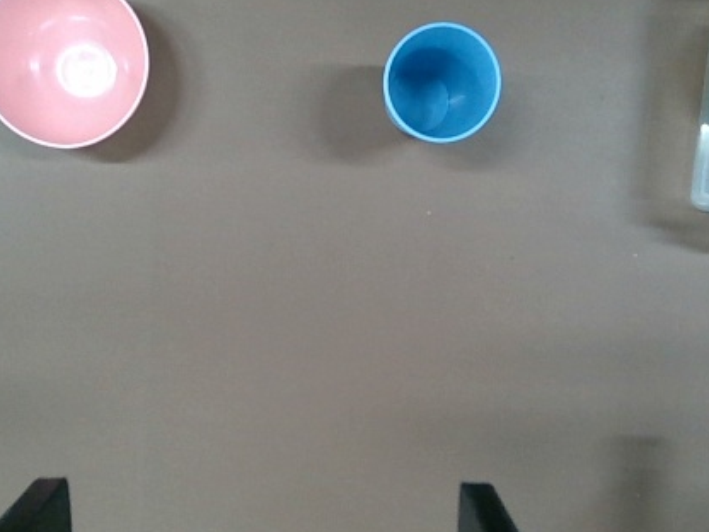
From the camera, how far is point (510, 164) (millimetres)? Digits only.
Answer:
583
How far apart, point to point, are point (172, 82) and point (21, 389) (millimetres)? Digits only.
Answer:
306
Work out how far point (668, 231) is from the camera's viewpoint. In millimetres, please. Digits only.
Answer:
600
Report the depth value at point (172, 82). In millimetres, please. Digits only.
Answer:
553
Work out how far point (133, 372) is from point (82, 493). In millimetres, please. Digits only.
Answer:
125
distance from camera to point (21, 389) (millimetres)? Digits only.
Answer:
576
